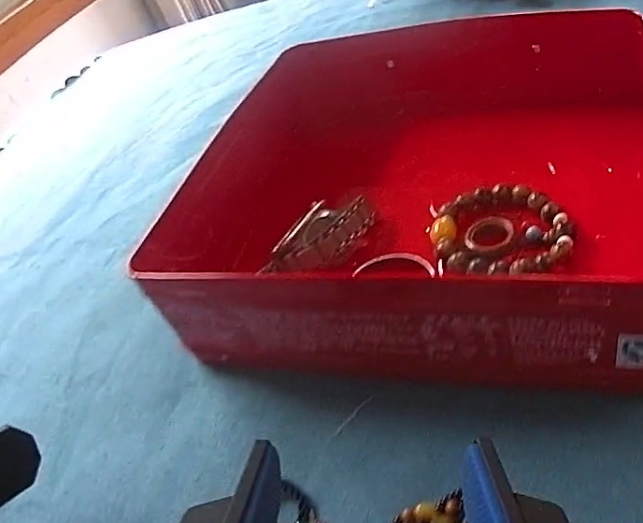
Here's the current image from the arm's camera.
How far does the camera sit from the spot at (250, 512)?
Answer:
About 92 mm.
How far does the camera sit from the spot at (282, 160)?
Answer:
About 389 mm.
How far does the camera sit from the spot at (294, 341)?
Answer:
About 250 mm.
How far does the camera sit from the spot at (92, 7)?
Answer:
About 1725 mm.
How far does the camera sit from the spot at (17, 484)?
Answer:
About 128 mm.
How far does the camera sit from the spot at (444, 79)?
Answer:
About 374 mm.
